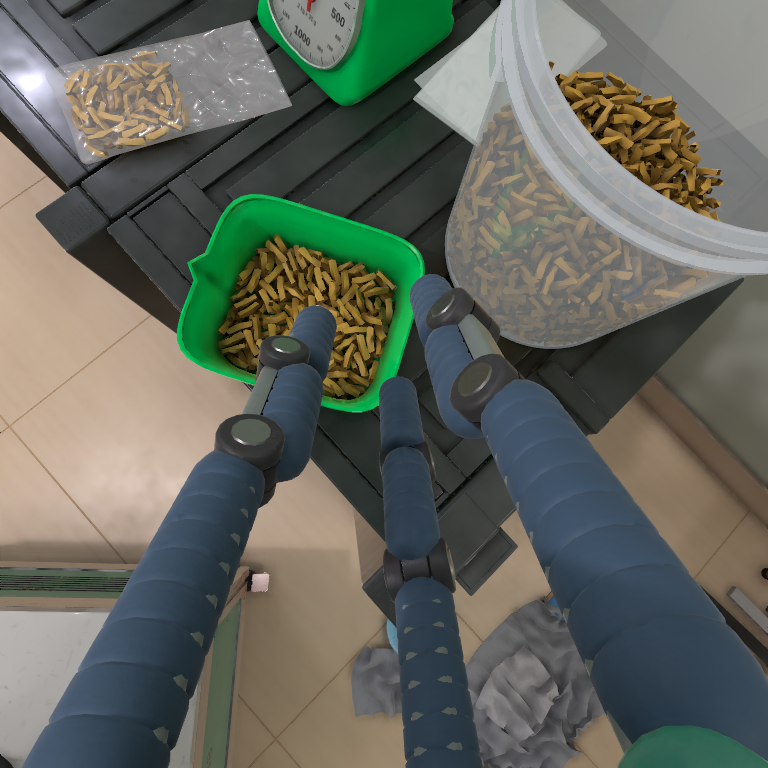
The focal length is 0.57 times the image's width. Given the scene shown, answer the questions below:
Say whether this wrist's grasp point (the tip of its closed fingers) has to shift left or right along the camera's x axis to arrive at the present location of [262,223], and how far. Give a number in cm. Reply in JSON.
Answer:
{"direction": "left", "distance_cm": 8.4}

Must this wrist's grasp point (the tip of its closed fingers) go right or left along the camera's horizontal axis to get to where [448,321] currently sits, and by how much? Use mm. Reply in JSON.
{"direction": "right", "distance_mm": 19}

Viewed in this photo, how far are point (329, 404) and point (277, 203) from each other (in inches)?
5.50

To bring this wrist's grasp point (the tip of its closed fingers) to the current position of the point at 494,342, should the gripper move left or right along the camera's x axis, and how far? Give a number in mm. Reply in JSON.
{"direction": "right", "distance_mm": 30}

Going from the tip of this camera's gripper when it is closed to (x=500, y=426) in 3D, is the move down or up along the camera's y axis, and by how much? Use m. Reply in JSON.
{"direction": "down", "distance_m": 0.019}

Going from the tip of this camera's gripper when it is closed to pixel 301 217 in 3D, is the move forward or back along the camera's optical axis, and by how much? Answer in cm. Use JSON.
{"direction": "forward", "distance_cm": 13.4}

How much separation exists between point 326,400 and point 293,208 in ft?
0.429

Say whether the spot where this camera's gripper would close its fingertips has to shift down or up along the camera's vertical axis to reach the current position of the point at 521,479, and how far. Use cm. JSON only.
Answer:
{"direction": "down", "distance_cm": 2.6}

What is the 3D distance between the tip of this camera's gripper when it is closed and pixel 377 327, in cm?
16.4

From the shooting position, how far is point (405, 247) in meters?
0.299

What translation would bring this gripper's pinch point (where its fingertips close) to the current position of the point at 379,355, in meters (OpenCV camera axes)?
(-0.003, -0.009, 0.154)

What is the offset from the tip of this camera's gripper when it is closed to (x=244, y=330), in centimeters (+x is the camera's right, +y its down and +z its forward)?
(-9.7, -2.6, 14.7)

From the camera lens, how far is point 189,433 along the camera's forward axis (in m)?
0.911

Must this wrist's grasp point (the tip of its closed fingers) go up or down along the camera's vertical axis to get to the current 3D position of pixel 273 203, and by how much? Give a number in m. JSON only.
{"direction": "up", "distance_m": 0.109}

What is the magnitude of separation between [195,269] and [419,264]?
144 millimetres

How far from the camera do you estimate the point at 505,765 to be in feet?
2.762

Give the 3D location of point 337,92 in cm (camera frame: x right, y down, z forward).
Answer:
(-3.7, -23.5, 36.0)

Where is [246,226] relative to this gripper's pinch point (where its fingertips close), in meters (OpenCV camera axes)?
(-0.094, -0.097, 0.141)

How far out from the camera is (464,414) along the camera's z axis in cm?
9.2

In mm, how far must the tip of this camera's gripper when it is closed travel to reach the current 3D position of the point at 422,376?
174
